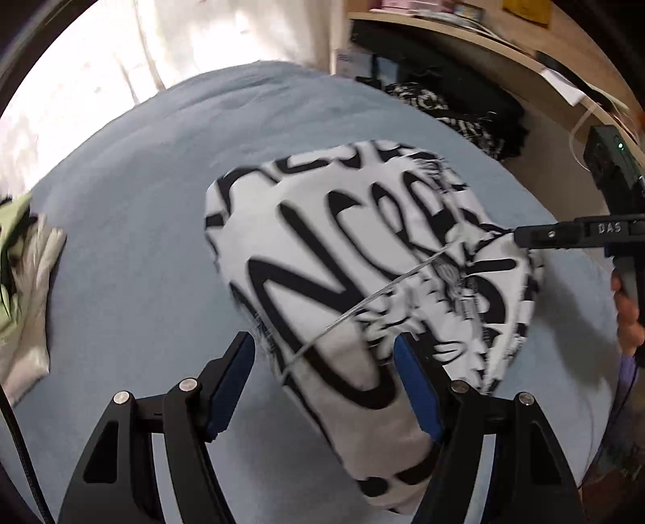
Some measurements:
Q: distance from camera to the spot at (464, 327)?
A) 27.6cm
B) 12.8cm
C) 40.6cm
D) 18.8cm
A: B) 12.8cm
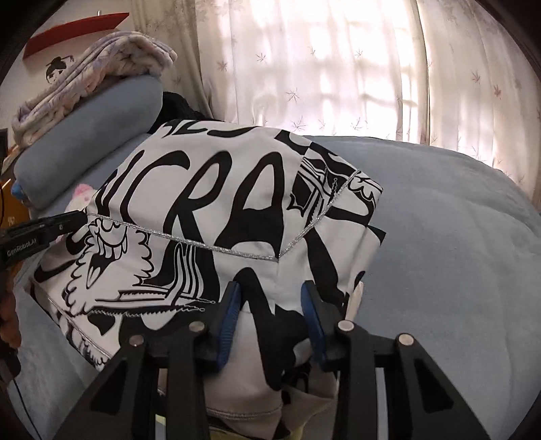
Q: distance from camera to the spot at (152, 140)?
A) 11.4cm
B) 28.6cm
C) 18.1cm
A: C) 18.1cm
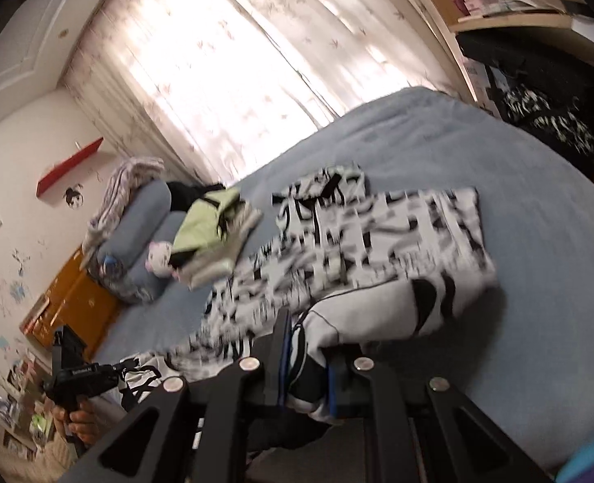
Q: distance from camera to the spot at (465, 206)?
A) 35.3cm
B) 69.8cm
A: A) 35.3cm
